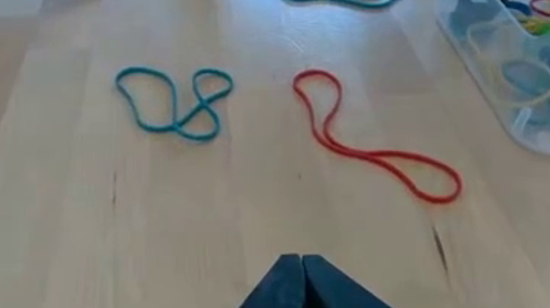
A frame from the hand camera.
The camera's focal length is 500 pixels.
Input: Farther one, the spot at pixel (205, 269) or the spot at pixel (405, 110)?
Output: spot at pixel (405, 110)
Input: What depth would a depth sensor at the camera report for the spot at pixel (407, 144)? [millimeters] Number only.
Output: 300
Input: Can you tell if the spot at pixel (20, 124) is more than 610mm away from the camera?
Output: no
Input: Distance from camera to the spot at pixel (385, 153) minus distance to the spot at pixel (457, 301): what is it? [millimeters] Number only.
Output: 67
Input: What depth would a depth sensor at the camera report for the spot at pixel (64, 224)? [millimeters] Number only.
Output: 244
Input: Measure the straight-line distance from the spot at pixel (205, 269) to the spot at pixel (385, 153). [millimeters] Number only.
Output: 127
